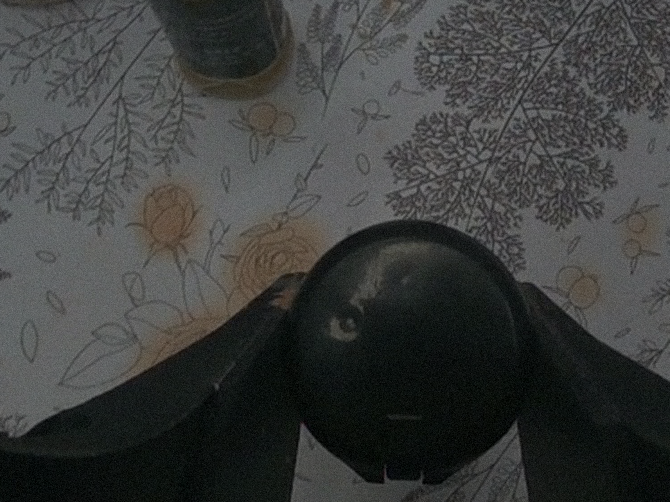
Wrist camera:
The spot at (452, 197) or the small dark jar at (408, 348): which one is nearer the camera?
The small dark jar at (408, 348)

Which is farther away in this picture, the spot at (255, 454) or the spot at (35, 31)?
The spot at (35, 31)

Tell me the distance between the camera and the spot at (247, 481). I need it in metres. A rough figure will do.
0.10m

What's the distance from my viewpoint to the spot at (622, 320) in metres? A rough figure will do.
0.22m

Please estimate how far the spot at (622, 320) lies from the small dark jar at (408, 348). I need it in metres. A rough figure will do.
0.13m

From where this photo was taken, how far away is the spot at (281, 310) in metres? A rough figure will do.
0.13m

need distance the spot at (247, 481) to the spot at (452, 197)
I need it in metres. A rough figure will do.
0.15m

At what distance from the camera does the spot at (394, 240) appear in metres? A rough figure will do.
0.12m

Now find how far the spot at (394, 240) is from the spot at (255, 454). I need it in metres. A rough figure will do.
0.04m

